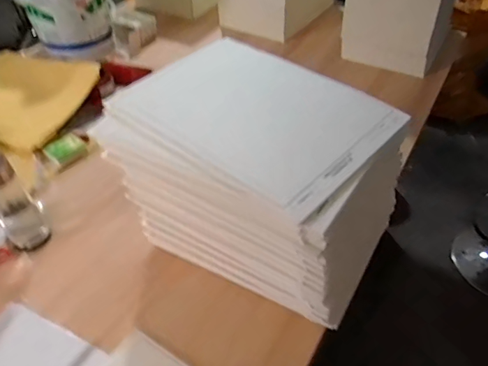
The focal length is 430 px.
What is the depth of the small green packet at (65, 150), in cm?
98.3
